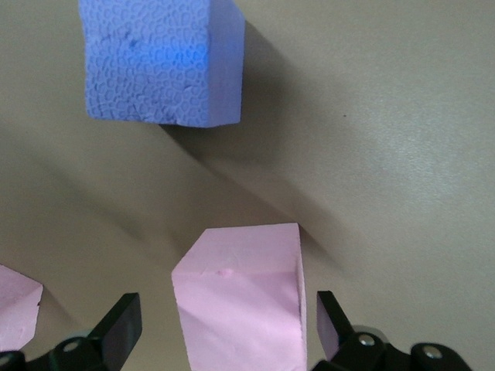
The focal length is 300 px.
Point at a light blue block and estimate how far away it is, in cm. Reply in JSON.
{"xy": [164, 58], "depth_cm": 11.3}
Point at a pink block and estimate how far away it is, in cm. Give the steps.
Position in the image: (237, 281)
Opposite edges: (177, 305), (305, 296)
Size in the image = √((305 − 177)² + (305 − 296)²) = 128 px
Real size ≈ 5.9 cm
Distance from the camera = focal length × real size ÷ size in the image = 300 × 5.9 ÷ 128 = 13.8 cm
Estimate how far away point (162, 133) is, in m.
0.189
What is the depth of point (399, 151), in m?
0.164
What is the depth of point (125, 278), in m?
0.222
